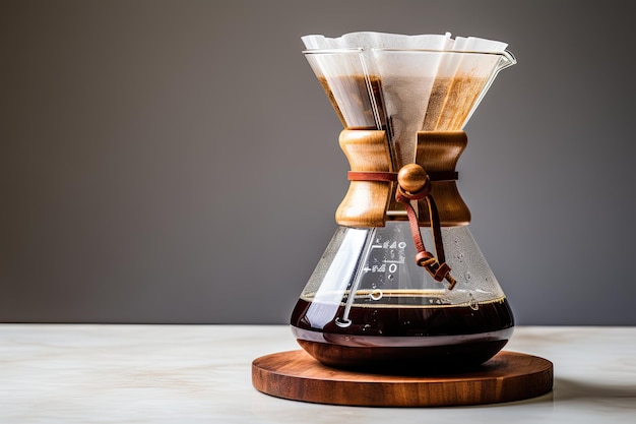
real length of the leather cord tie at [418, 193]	84mm.
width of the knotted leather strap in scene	41mm.
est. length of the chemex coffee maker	240mm.
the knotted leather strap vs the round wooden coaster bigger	The round wooden coaster.
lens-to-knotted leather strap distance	972mm.
